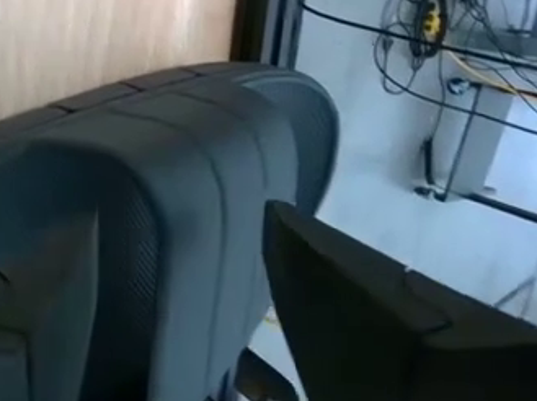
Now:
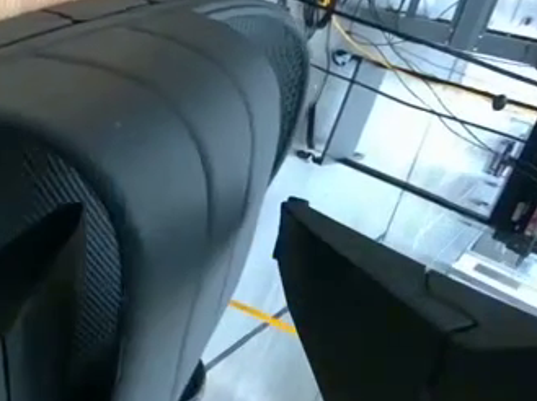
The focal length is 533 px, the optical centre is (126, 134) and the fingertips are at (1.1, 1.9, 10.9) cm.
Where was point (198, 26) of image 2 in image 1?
[232, 93]
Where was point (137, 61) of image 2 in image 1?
[183, 117]
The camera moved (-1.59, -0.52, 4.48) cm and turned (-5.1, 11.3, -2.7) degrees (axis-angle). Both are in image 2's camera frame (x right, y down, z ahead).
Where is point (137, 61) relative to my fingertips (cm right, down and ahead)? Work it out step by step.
Match in image 1: (183, 117)
Lens distortion: small
Without the rotation = (183, 117) rotated by (5.1, -11.3, 2.7) degrees = (79, 69)
Parallax in x = 79 − 137 = -58 px
Pixels from centre = 79 − 126 = -47 px
Depth = (focal length × move right − pixels from centre × move ahead) ÷ parallax = (533 × (-1.59) − (-47) × 4.48) ÷ (-58) = (-847.47 − (-210.56)) ÷ (-58) = -636.91 ÷ (-58) = 11.0 cm
Right of the camera = (x − centre x) × depth ÷ focal length = (137 − 126) × 11.0 ÷ 533 = 0.2 cm
Down from the camera = (y − centre y) × depth ÷ focal length = (61 − 134) × 11.0 ÷ 533 = -1.5 cm
From the fingertips = (right, down, depth) − fingertips = (0.2, -1.5, 11.0) − (1.1, 1.9, 10.9) = (-0.9, -3.4, 0.1) cm
Between the fingers? no
